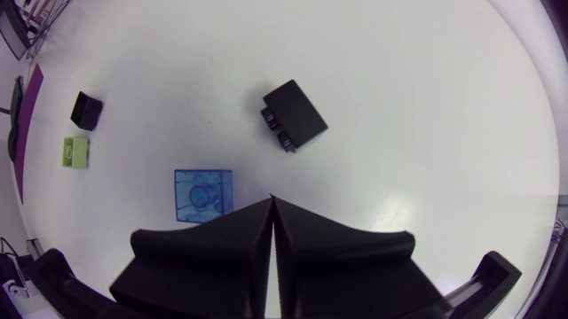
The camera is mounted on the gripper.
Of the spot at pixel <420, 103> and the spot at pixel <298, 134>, the spot at pixel <298, 134> is higher.
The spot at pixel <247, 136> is 0 mm above the work surface.
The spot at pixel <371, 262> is 75 mm above the work surface.
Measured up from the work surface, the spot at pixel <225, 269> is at 78 mm.
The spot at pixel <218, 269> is 78 mm above the work surface.
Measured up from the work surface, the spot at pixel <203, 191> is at 18 mm.
